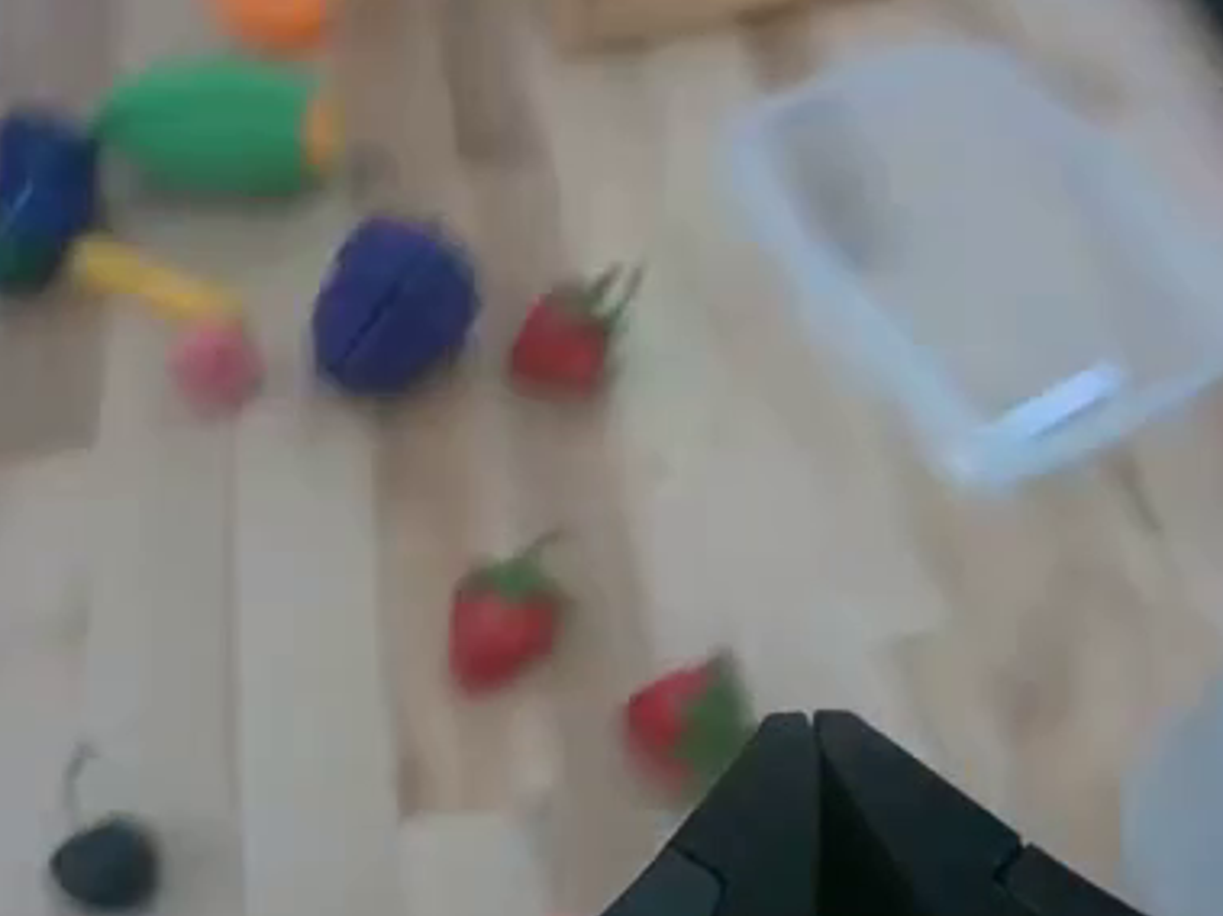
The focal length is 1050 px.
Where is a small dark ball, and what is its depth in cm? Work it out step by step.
Pixel: (108, 859)
Edge pixels: (53, 864), (156, 864)
Size in pixels = 156 - 53 = 103 px
Real size: about 2.5 cm
Depth = focal length * real size / size in pixels = 1050 * 2.5 / 103 = 25.5 cm
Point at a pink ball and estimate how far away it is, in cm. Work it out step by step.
Pixel: (214, 366)
Edge pixels: (199, 327), (233, 407)
Size in pixels = sqrt((233 - 199)^2 + (407 - 327)^2) = 87 px
Real size: about 2.8 cm
Depth = focal length * real size / size in pixels = 1050 * 2.8 / 87 = 33.8 cm
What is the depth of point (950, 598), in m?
0.34
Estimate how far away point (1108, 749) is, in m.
0.32
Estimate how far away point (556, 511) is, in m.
0.35
